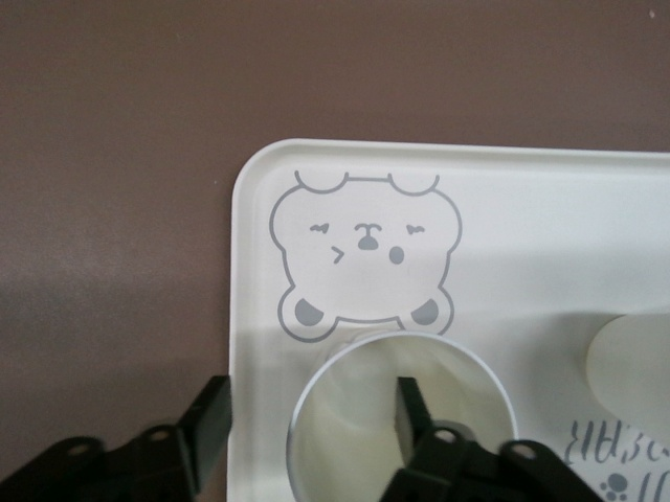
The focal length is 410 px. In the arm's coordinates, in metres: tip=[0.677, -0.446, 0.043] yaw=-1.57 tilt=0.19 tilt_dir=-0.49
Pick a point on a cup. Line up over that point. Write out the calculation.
Cup: at (342, 449)
Spot straight below the gripper: (311, 385)
Offset right in the image ~ 0.015 m
Offset up in the image ~ -0.028 m
Image right, in the arm's axes = (cos(yaw), sin(yaw)) = (cos(-1.57), sin(-1.57)) = (0.001, -1.000)
Image up, in the arm's axes = (-sin(yaw), cos(yaw)) = (1.000, 0.001)
Move = offset right * image right + offset up * image up = 0.015 * (0.001, -1.000) + (-0.028) * (1.000, 0.001) = (-0.028, -0.015) m
Goal = tip + move = (0.677, -0.446) + (-0.028, -0.015) = (0.649, -0.461) m
Length of the move = sqrt((-0.028)**2 + (-0.015)**2) = 0.032 m
Lined up to begin with (within 0.02 m)? 0.032 >= 0.02, so no
